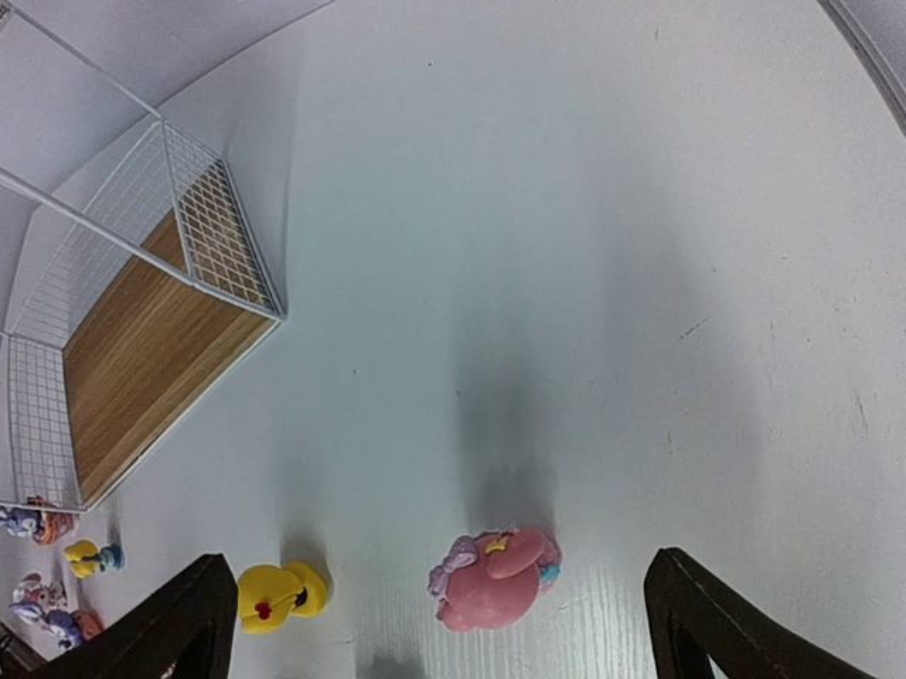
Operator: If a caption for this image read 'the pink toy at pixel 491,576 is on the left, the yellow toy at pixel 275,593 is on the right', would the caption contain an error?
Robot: Yes
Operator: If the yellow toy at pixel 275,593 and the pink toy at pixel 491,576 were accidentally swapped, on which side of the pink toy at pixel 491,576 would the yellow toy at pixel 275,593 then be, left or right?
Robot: Right
